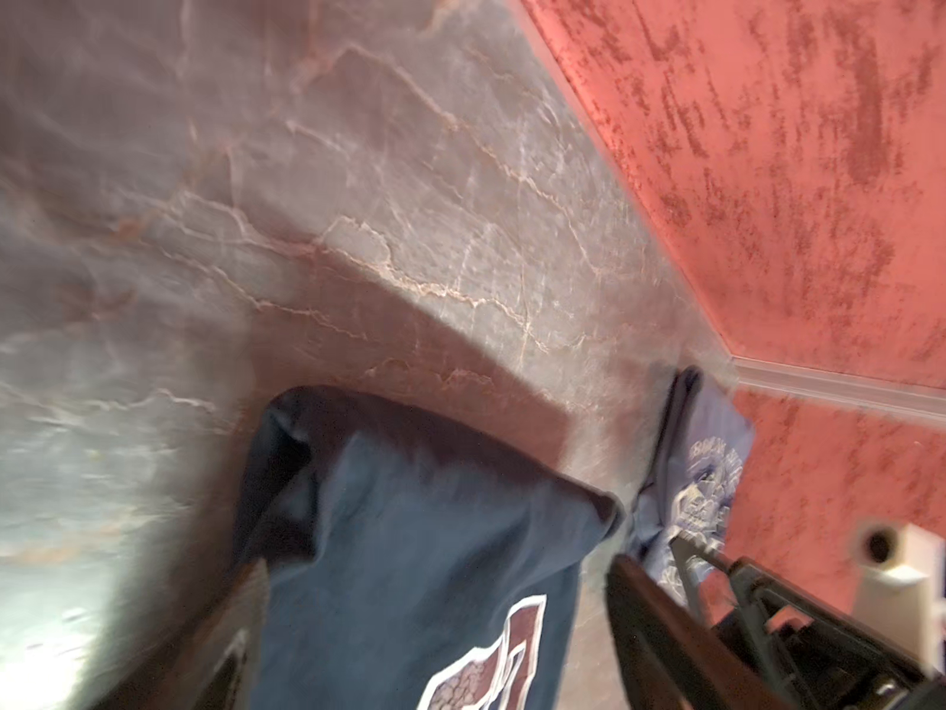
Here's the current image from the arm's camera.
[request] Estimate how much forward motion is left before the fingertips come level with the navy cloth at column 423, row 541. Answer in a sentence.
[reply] Along the tool axis, the navy cloth at column 423, row 541 sits beyond the tool tip by 35 millimeters.
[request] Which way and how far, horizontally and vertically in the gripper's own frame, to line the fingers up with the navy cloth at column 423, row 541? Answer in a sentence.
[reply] Aligning the claw with the navy cloth at column 423, row 541 in the gripper's frame takes 4 millimeters to the left and 30 millimeters down.
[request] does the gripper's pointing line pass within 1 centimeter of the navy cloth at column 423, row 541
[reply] nope
